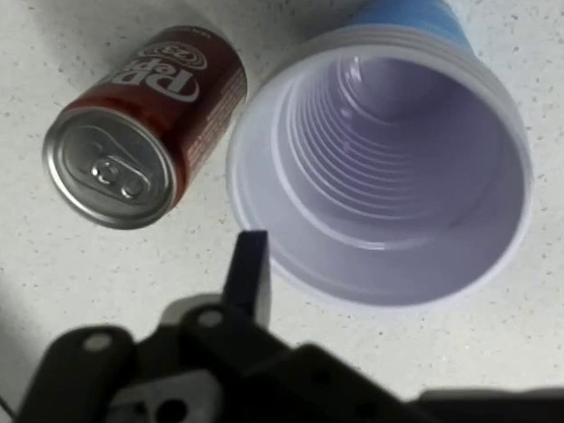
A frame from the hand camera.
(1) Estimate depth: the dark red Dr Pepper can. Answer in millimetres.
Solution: The depth is 252 mm.
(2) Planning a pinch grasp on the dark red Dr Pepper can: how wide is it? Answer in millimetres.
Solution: 54 mm or so.
